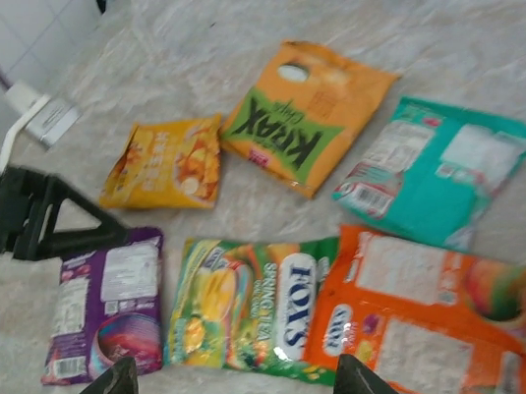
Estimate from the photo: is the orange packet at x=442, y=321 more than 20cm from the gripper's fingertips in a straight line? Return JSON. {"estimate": true}
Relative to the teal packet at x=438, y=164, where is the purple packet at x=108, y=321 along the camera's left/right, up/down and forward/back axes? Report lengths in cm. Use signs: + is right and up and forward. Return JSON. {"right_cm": -31.5, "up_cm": -15.2, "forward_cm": 2.8}
